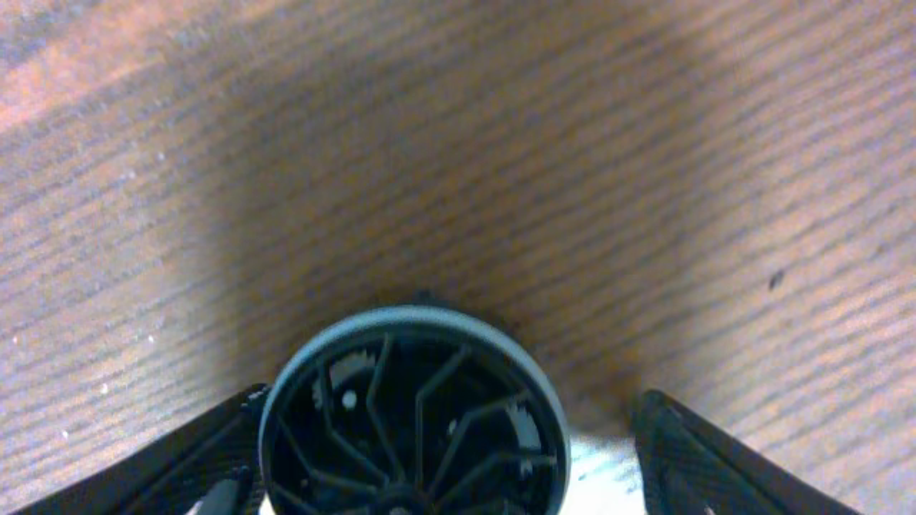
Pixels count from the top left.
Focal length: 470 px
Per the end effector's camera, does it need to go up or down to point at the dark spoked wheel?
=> Up.
